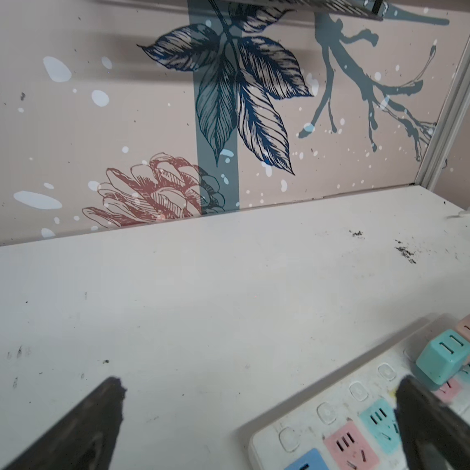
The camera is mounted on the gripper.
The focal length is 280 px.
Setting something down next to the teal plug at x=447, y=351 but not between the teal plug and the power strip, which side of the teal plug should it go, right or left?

right

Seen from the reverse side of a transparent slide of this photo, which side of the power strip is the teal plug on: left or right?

left

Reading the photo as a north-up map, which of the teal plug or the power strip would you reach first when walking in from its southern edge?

the power strip

